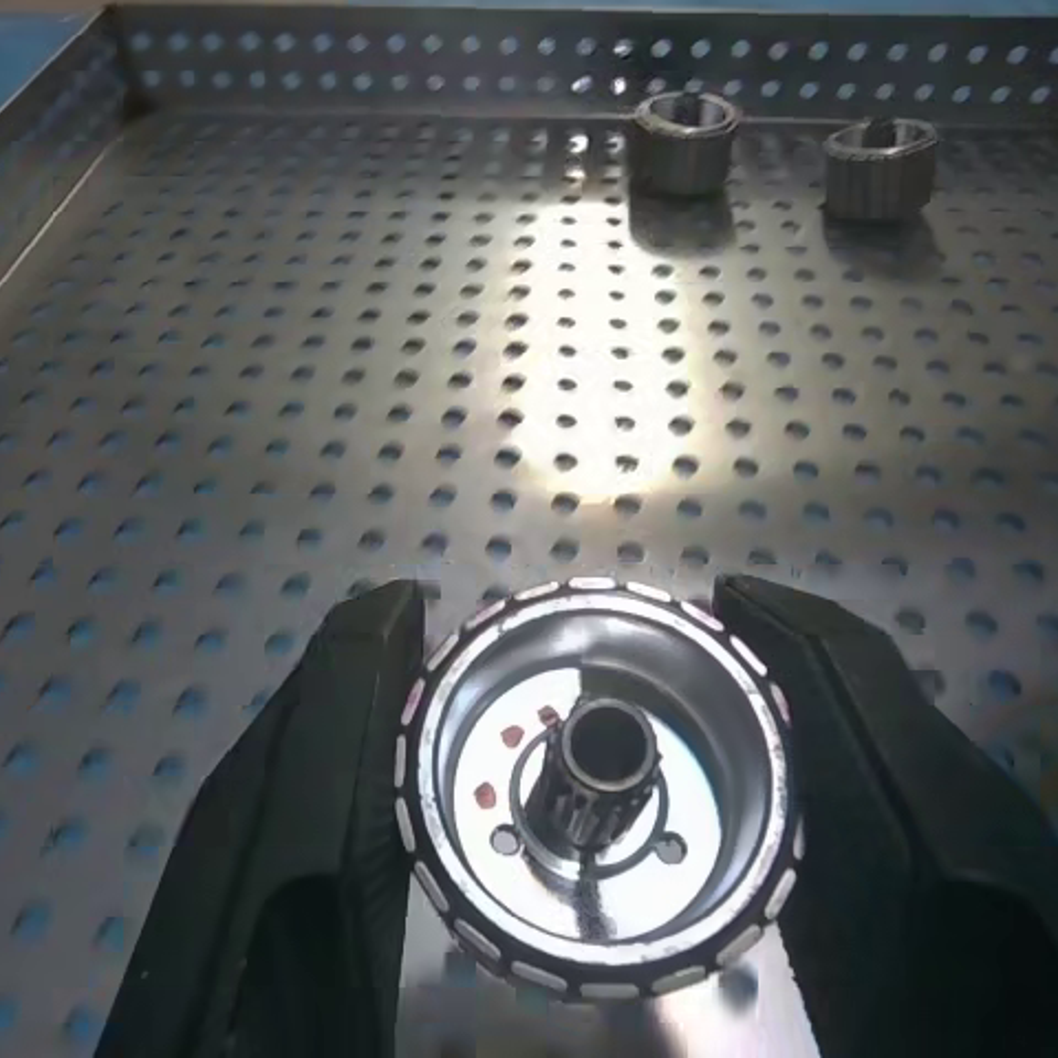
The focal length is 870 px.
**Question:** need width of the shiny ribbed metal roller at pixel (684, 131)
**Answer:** 3.5 centimetres

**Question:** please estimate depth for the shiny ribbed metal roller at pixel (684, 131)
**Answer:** 29.7 centimetres

